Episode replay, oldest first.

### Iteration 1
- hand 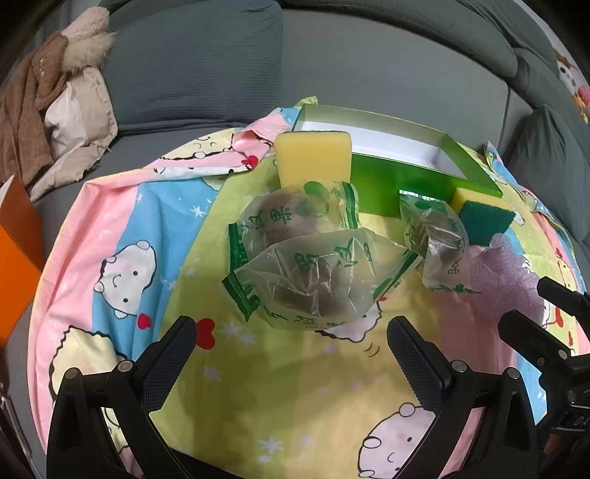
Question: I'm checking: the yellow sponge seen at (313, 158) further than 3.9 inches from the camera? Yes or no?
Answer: Yes.

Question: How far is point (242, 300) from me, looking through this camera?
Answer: 5.2 inches.


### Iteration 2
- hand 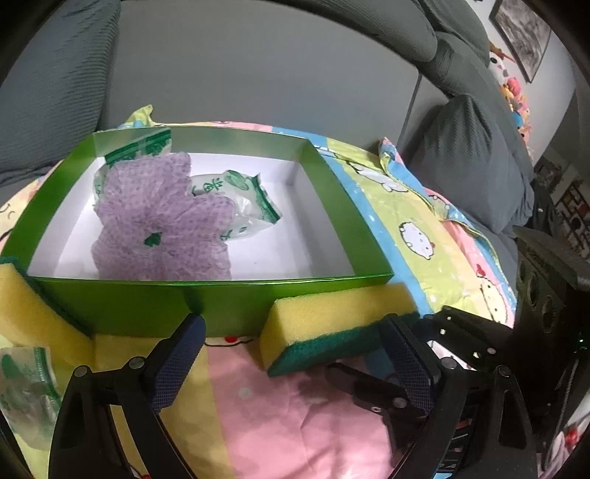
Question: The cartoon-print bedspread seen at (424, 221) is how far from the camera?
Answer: 14.3 inches.

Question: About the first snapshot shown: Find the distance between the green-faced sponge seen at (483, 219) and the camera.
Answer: 7.3 inches.

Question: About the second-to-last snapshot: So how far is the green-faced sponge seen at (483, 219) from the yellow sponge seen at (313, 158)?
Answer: 7.9 inches.

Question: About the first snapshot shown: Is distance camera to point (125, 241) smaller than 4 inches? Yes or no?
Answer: No.

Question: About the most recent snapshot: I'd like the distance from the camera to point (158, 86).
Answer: 11.6 inches.

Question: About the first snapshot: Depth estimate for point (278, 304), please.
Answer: 4.7 inches.

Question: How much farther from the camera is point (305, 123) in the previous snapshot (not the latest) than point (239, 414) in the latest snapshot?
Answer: 9.0 inches.

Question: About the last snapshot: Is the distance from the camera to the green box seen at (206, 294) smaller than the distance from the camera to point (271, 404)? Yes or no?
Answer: Yes.

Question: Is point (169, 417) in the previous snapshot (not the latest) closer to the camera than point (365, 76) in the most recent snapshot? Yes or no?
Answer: Yes.

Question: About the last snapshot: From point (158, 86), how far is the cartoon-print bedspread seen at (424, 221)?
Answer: 22.4 inches.

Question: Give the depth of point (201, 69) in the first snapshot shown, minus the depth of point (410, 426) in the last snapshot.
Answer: 9.1 inches.

